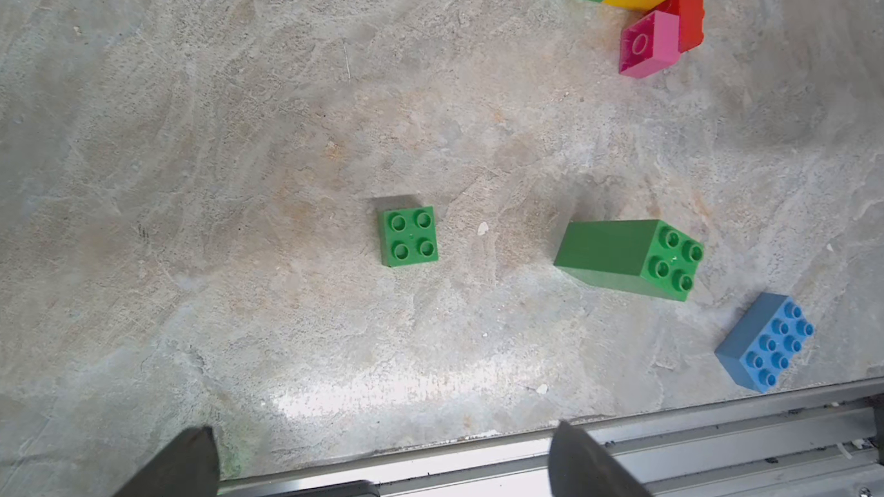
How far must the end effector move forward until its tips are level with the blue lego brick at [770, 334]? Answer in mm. 173 mm
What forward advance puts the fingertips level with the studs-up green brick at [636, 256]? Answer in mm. 131 mm
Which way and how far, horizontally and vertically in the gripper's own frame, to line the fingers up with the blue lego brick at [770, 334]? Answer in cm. 28 cm to the right / 13 cm down
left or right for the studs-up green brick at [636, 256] right
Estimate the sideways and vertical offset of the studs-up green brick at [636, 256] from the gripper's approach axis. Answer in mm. 135 mm to the right / 42 mm down
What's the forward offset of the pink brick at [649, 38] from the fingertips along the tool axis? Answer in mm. 246 mm
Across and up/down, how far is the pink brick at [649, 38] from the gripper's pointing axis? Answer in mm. 182 mm to the right / 47 mm up
